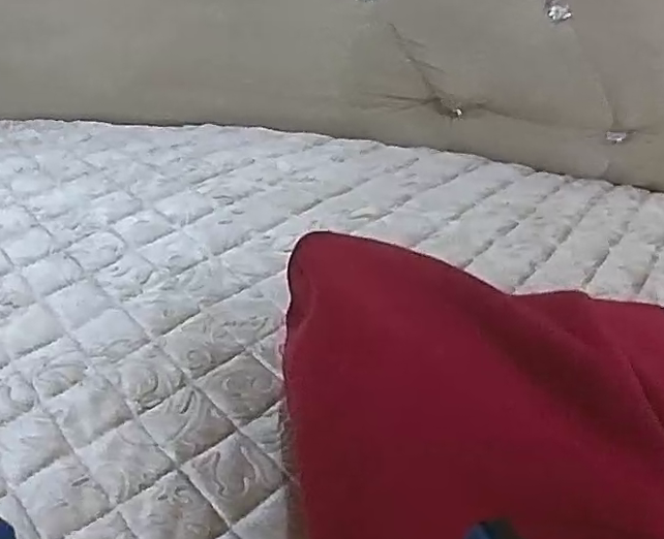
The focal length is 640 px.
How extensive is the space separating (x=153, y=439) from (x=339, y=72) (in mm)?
354

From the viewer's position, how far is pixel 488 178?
49.8 cm

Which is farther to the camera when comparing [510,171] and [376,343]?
[510,171]

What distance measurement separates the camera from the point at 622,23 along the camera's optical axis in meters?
0.470

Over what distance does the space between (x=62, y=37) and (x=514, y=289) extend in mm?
429

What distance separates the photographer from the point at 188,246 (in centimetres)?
36.9

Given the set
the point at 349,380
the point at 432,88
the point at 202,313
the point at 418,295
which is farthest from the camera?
the point at 432,88

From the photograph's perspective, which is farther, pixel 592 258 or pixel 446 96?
pixel 446 96

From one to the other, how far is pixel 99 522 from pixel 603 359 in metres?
0.202

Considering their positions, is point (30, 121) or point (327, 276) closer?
point (327, 276)

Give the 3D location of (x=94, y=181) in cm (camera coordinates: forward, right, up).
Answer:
(42.4, -16.5, 6.6)

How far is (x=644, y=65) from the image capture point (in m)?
0.486

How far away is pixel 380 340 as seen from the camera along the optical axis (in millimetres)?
220

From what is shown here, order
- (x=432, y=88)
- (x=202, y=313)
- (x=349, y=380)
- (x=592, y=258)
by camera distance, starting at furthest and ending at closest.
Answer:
(x=432, y=88) > (x=592, y=258) > (x=202, y=313) > (x=349, y=380)

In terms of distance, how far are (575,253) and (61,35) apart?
0.457 m

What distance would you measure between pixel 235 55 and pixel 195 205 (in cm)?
17.2

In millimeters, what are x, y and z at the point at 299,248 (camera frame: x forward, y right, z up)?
(265, -13, 9)

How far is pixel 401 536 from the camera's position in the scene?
0.163 meters

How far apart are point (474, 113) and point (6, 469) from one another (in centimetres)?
45.0

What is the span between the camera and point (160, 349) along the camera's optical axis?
0.298m

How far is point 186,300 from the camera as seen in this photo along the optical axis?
331 millimetres

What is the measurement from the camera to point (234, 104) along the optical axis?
52.6 cm

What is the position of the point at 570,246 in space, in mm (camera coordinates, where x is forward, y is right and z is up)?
(423, 167, 19)
